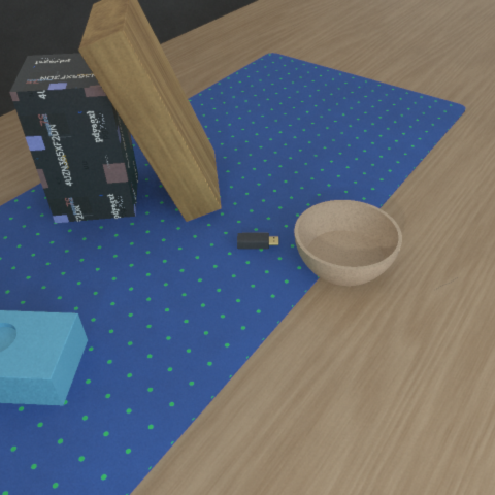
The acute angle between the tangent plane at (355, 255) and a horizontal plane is 0°.
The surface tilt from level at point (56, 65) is 0°.
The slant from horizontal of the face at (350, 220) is 67°.
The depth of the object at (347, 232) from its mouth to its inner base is 21 mm.
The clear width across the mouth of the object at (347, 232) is 67 mm.
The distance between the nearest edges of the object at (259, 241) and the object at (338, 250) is 16 mm.
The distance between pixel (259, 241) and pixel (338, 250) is 56 mm.
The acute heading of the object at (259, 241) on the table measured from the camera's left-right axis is 2°.
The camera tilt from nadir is 48°.
